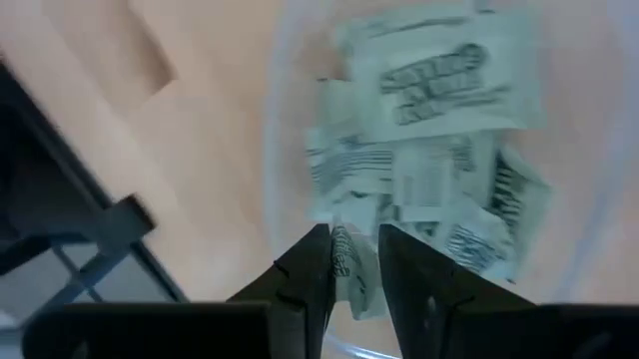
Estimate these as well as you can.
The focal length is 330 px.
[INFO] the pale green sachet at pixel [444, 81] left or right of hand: Right.
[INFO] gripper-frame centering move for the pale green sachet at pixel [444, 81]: 0.03 meters right, 0.05 meters up.
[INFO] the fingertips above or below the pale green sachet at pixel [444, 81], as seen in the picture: Below.
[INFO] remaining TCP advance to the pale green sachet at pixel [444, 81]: 0.01 meters.
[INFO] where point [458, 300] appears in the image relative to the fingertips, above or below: Below.
